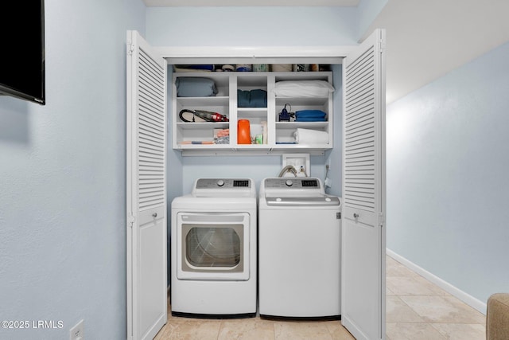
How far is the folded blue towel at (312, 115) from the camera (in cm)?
267.4
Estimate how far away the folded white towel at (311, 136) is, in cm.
264.5
